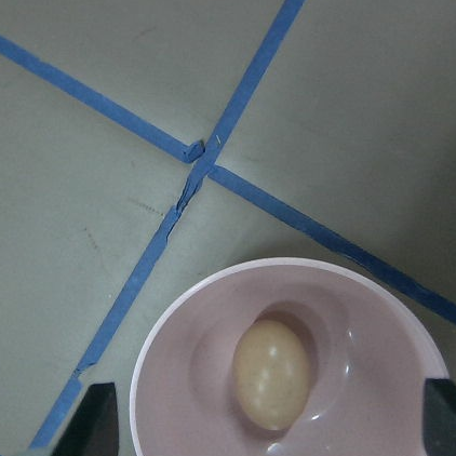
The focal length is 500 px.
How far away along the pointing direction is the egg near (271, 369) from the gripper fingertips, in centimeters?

9.3 centimeters

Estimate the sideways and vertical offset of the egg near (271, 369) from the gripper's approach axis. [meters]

0.010 meters right, 0.032 meters down

